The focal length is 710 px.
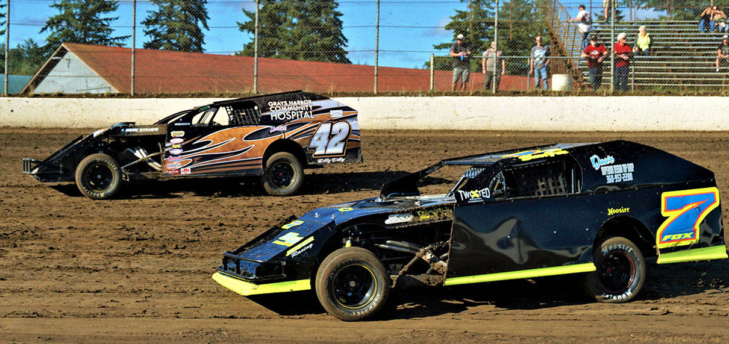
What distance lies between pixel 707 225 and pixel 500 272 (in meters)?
2.03

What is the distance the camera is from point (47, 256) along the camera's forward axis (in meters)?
7.70

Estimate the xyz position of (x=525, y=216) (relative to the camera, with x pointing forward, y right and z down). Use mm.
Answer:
(5827, 1323, 366)

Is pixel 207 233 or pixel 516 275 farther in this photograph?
pixel 207 233

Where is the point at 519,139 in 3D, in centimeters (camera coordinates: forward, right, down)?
(1455, 318, -67)

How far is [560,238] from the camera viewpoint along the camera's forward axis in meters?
5.91

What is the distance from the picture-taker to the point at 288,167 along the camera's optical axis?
36.5 ft

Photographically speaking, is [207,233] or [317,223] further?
[207,233]

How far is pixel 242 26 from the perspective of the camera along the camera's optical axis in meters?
16.0

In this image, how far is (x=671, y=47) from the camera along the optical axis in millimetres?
16967

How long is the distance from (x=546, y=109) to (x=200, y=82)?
8.63m

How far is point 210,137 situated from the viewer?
10674 mm

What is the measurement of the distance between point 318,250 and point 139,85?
12.1 m

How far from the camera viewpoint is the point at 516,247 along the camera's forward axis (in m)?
5.82

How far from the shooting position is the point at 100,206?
10217 millimetres

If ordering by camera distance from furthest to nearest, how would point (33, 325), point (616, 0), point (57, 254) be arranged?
1. point (616, 0)
2. point (57, 254)
3. point (33, 325)

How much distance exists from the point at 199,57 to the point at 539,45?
335 inches

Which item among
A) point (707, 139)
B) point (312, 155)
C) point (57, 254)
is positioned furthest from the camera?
point (707, 139)

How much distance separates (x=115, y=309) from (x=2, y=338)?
36.3 inches

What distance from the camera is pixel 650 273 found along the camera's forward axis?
7.18 meters

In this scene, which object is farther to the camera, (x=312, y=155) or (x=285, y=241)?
(x=312, y=155)

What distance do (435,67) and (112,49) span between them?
764 cm

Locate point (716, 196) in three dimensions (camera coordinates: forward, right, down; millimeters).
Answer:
(6325, 3138, 220)
